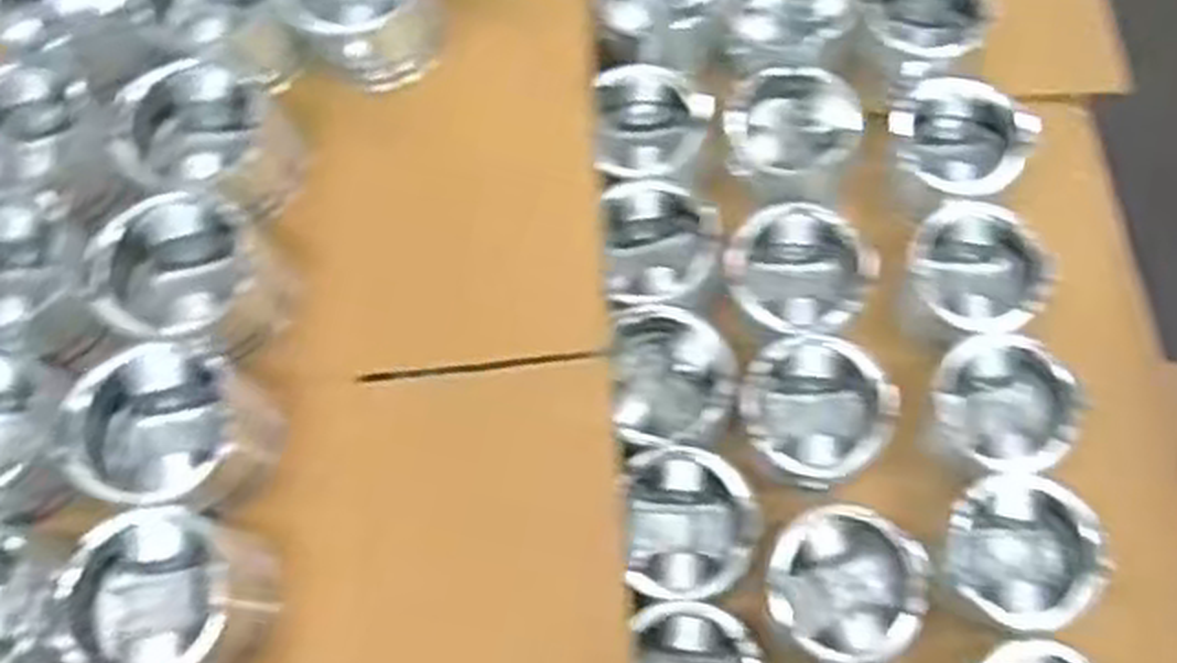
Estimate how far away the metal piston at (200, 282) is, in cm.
69.7
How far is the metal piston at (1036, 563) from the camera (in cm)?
72.9
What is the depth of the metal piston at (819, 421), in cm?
76.2
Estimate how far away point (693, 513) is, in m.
0.70
